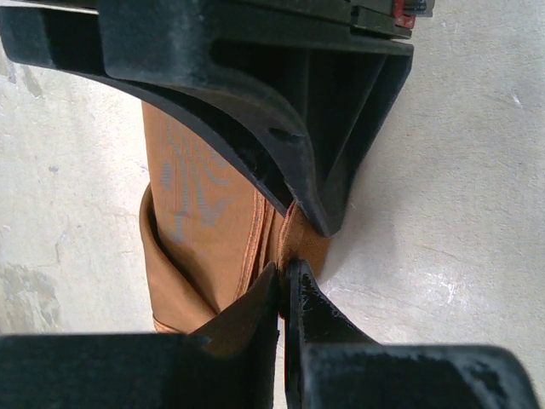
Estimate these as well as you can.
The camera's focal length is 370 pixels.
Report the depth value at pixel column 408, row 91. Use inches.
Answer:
6.3 in.
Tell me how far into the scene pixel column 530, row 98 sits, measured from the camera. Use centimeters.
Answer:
13.8 cm.
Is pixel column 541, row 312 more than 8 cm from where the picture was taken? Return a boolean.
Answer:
True
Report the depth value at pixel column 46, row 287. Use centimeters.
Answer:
32.8 cm.
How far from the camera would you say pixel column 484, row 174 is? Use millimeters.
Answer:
152 mm.
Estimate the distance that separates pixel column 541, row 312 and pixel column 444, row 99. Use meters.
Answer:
0.105 m.
